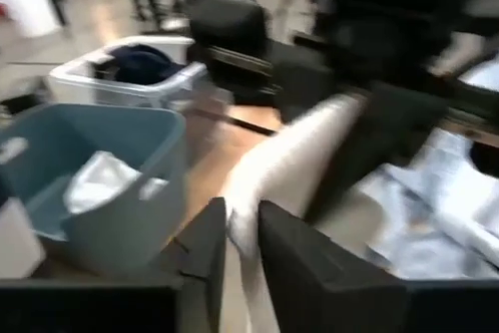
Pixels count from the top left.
The separation between the fingertips and the cloth located at (x=436, y=196) measures 15 inches.
